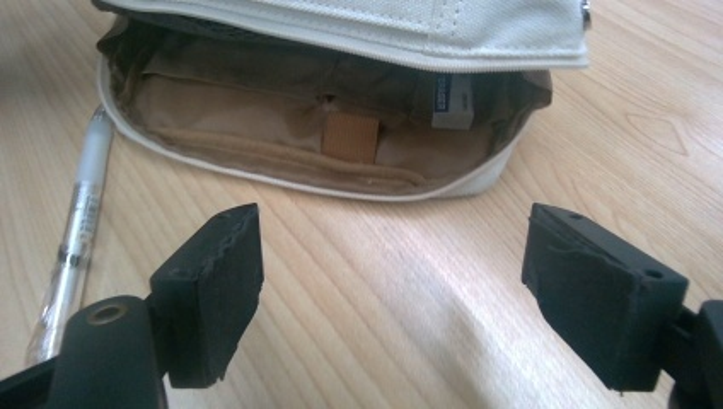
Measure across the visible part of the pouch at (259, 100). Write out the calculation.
Physical size ≈ 21.2 cm
Opposite edges: (103, 100), (549, 100)
Size in pixels = 549 − 103 = 446 px
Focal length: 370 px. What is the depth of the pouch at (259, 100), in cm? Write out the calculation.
Distance from the camera = focal length × physical size / size in pixels = 370 × 21.2 / 446 = 17.6 cm
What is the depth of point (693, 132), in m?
0.17
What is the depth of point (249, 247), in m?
0.09
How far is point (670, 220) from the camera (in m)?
0.16
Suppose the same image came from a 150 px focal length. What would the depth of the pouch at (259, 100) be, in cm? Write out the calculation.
Distance from the camera = focal length × physical size / size in pixels = 150 × 21.2 / 446 = 7.1 cm
